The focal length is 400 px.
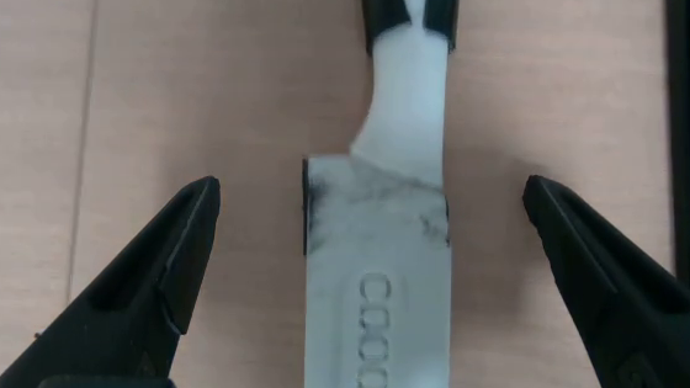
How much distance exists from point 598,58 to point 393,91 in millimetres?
84

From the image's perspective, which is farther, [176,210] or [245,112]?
[245,112]

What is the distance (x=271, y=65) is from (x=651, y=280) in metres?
0.14

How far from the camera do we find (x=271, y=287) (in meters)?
0.14

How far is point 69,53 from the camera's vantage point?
161 mm

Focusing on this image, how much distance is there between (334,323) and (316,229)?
3.0cm

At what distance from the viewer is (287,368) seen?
5.55 inches

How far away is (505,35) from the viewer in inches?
6.16

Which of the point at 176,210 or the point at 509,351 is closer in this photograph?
the point at 176,210

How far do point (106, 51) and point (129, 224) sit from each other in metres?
0.07

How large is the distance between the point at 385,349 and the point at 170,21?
0.15m

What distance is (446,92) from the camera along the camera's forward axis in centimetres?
15.4

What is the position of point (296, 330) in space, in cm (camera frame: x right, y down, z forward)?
(-1.7, 4.9, 14.3)

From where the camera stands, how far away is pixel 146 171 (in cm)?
15.3

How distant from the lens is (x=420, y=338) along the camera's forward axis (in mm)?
127

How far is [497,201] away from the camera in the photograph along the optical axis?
5.80 inches

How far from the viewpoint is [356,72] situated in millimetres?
157

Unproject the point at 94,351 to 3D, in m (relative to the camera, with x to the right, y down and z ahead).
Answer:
(-0.041, 0.026, 0.066)

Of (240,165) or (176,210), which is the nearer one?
(176,210)

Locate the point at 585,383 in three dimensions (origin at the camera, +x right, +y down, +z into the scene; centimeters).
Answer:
(8.4, 6.6, 13.8)

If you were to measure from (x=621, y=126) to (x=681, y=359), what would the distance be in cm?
11.1
